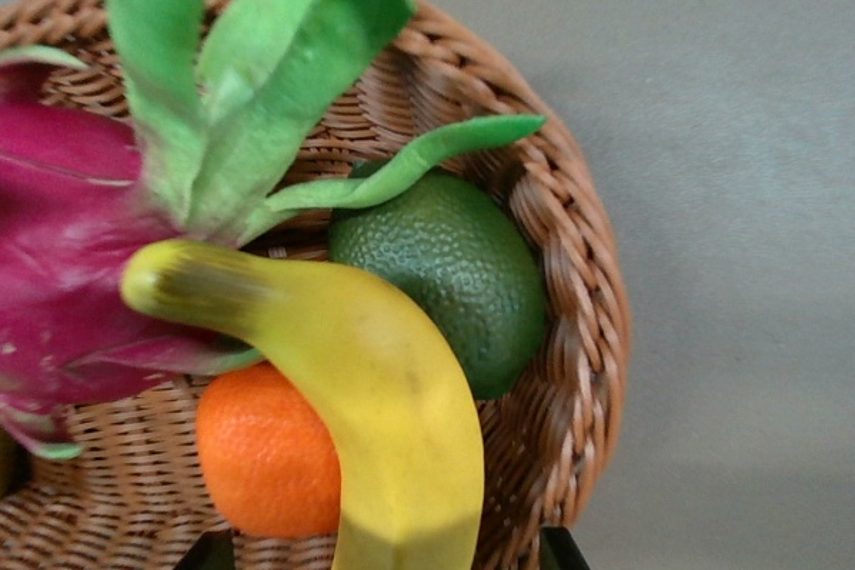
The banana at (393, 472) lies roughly 4.5 cm from the fingertips.
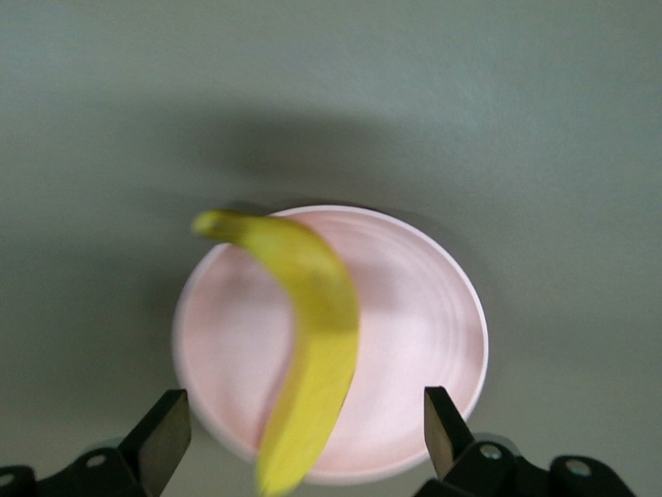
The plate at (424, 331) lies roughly 12.4 cm from the fingertips.
